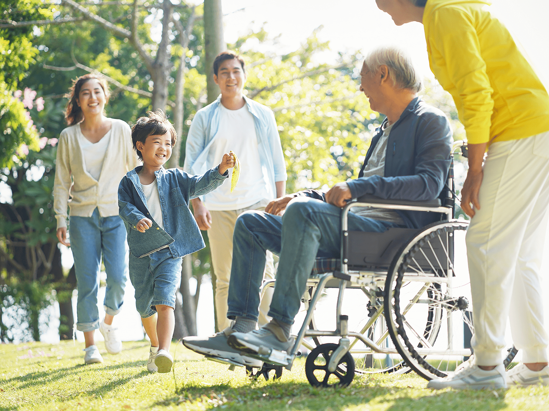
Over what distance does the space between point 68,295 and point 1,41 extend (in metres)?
6.98

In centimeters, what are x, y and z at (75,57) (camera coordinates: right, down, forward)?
(-421, -313, 1166)

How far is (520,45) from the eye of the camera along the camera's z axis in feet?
7.96

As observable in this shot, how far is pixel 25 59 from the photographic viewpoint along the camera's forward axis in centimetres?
640

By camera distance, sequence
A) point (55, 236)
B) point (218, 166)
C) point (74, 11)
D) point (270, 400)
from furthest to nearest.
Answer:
point (55, 236)
point (74, 11)
point (218, 166)
point (270, 400)

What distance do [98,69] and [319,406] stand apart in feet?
35.8

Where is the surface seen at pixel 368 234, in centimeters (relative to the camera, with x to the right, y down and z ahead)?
(43, 13, 252)

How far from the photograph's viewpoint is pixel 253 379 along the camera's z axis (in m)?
2.72

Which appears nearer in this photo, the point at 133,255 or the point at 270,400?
the point at 270,400

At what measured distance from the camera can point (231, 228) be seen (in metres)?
4.24

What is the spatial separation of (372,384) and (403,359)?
18cm

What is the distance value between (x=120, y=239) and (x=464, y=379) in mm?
2946

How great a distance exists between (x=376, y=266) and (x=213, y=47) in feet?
16.6

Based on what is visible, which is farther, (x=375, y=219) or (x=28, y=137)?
(x=28, y=137)

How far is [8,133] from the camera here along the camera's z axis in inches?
248

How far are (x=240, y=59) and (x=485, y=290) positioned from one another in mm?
2887

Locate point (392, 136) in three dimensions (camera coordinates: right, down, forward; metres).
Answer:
(0.60, -0.35, 2.80)

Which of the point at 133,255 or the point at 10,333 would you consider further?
the point at 10,333

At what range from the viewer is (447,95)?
16.9 meters

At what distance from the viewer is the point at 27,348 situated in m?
6.50

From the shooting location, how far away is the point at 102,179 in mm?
4374

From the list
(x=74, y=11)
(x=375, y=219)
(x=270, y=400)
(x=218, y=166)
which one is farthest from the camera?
(x=74, y=11)

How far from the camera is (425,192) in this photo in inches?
99.7
